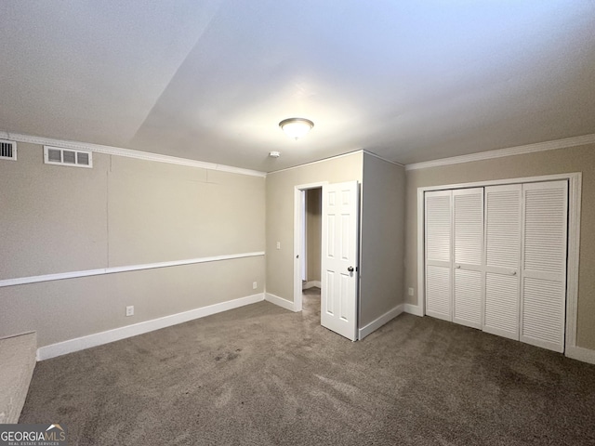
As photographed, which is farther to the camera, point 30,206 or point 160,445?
point 30,206

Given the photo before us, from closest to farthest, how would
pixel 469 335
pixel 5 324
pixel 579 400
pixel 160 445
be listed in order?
1. pixel 160 445
2. pixel 579 400
3. pixel 5 324
4. pixel 469 335

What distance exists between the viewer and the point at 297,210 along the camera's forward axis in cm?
410

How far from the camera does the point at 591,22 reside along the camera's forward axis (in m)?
1.12

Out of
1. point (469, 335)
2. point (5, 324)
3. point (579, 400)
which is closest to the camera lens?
point (579, 400)

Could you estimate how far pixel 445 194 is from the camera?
3.71 metres

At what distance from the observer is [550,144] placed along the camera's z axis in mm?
2855

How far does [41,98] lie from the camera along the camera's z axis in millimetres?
1830

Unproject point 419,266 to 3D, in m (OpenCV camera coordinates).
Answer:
(1.96, 0.69, 3.96)

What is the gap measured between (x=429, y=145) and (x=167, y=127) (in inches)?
115

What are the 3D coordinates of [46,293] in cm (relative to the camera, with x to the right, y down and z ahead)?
(-276, 77, 272)

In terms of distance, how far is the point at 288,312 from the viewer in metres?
4.08

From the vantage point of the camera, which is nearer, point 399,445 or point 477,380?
point 399,445

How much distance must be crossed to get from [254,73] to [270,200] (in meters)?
3.16

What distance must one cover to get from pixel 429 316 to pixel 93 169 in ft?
16.8

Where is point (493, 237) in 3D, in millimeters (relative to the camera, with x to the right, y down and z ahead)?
(2649, 195, 3338)

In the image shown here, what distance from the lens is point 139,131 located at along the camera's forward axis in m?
2.53

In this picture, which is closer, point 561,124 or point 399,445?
point 399,445

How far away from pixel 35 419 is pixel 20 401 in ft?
0.72

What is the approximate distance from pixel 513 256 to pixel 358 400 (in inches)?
108

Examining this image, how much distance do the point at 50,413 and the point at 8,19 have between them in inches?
102

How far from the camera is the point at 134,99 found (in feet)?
6.09

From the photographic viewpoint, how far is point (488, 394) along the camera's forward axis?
2.17 meters
